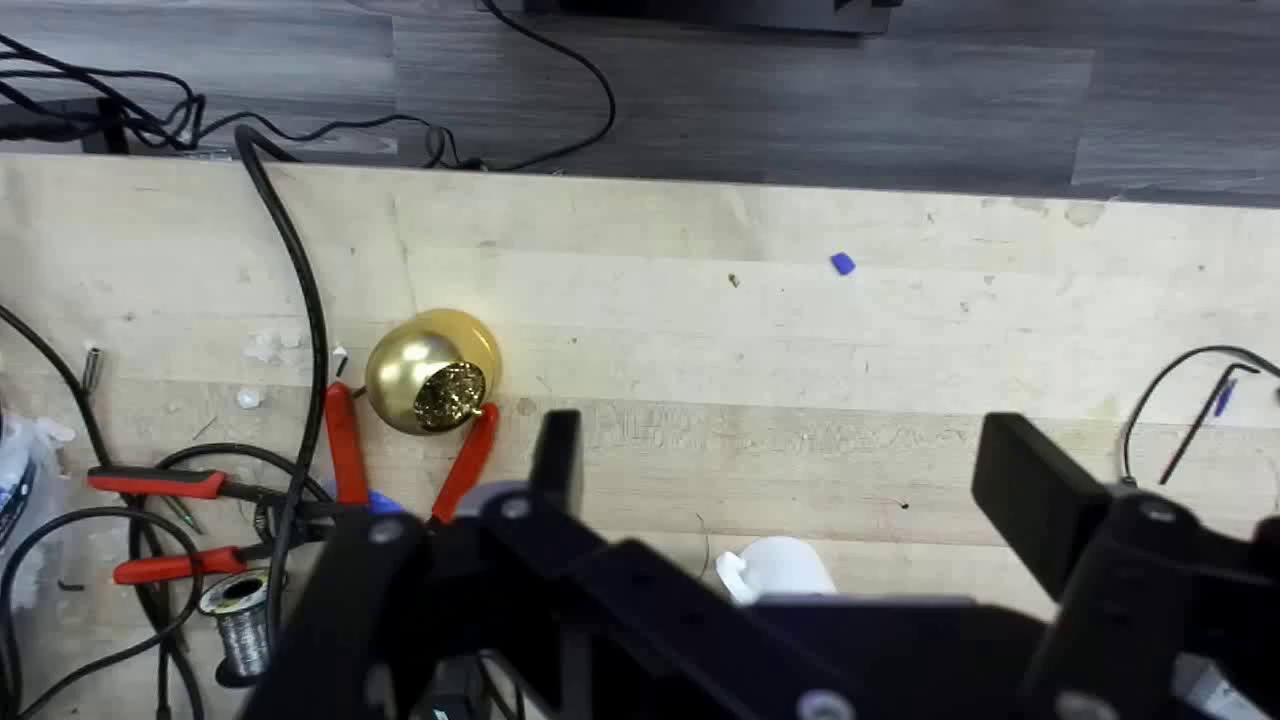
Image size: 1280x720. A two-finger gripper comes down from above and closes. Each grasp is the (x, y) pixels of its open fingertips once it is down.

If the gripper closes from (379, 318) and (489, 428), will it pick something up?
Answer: Yes

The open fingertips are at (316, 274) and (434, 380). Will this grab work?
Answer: No

